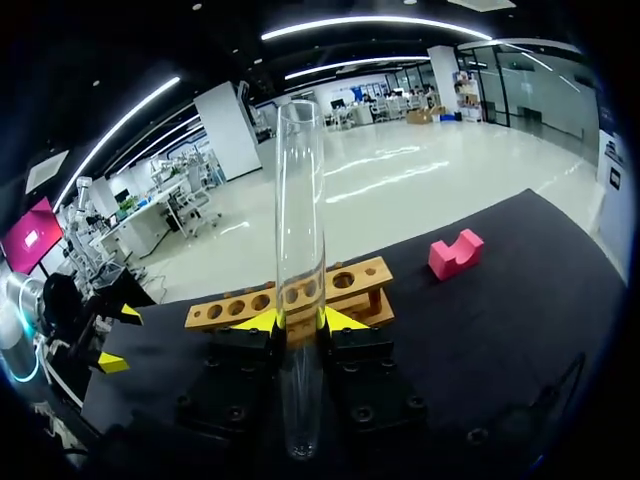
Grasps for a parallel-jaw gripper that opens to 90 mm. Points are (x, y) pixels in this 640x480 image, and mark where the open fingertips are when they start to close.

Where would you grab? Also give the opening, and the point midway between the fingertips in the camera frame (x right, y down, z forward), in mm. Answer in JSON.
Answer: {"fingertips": [[450, 241], [481, 269]], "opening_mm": 77, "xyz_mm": [239, 34, 252]}

